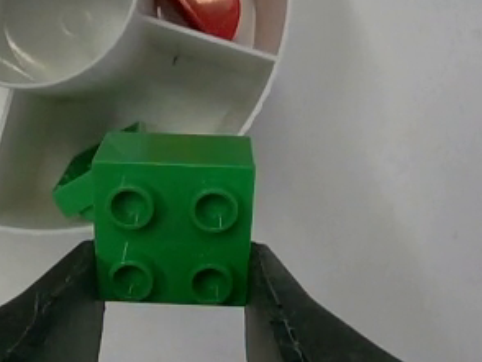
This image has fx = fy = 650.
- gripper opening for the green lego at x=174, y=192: 0.032 m
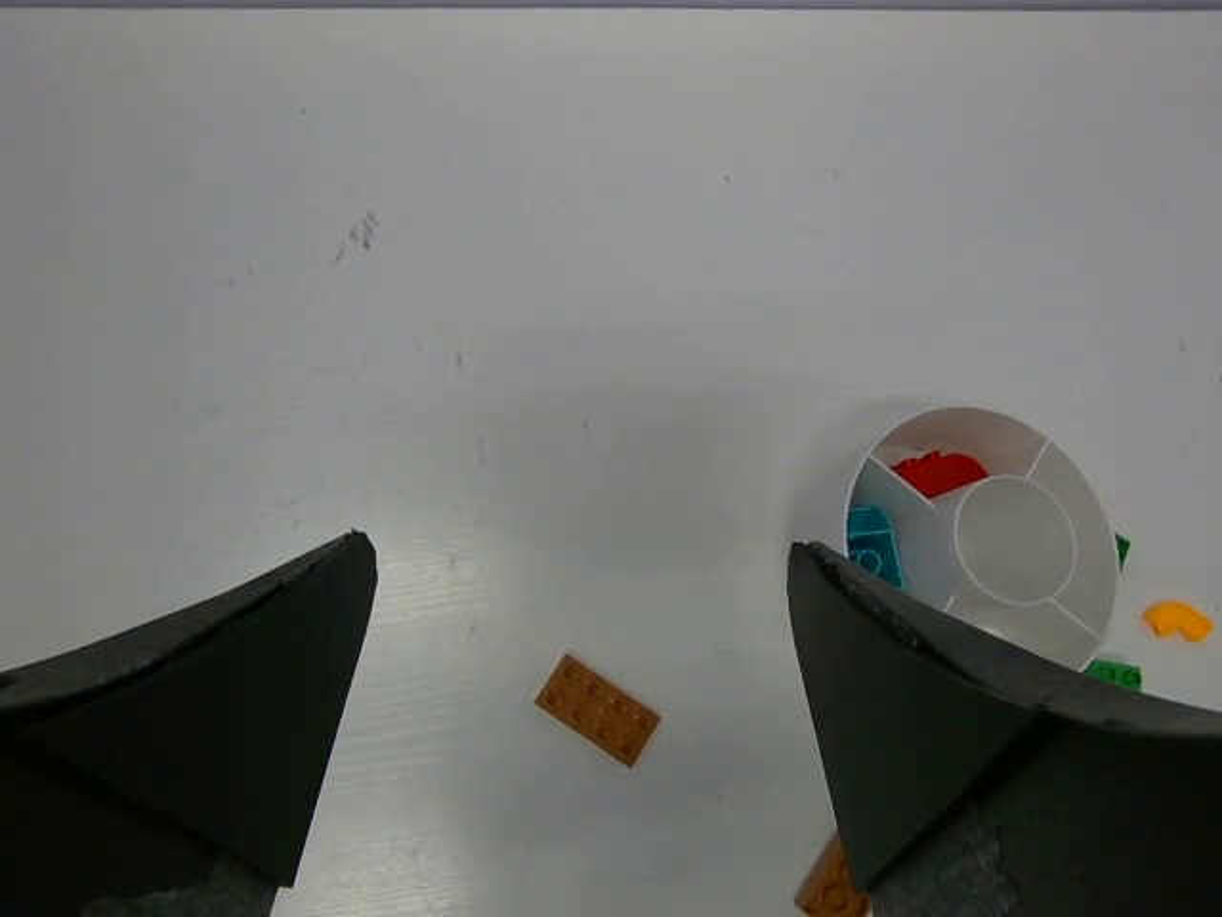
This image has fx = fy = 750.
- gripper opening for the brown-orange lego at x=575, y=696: 0.030 m
